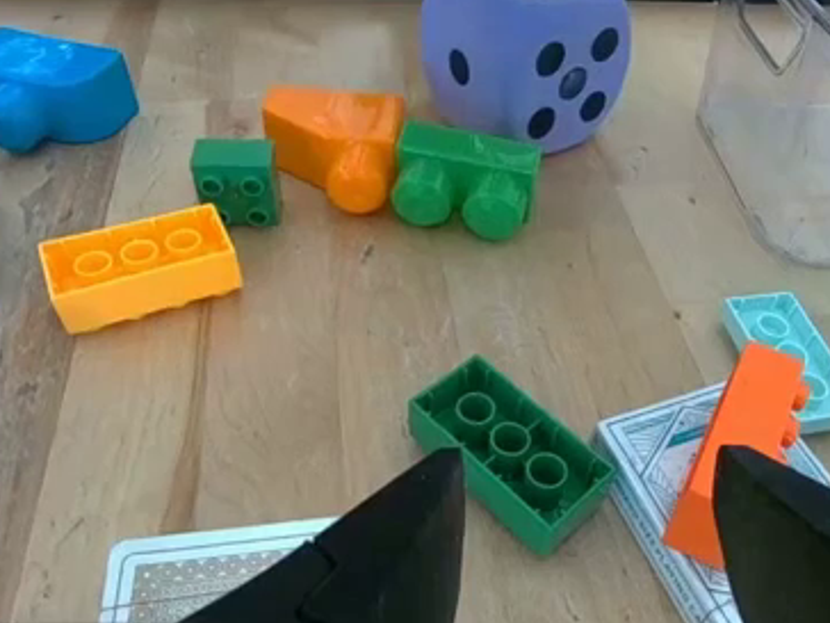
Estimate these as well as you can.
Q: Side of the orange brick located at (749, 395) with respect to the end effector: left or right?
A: Right
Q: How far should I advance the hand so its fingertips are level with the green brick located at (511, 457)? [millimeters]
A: Approx. 109 millimeters
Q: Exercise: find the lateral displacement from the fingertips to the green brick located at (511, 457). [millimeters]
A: Left: 13 millimeters
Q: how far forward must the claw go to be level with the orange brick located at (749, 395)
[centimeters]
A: Approx. 10.7 centimeters
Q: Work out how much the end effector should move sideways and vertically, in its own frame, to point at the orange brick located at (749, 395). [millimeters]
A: Right: 59 millimeters and down: 35 millimeters
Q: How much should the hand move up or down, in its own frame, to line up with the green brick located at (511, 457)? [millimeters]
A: Down: 58 millimeters
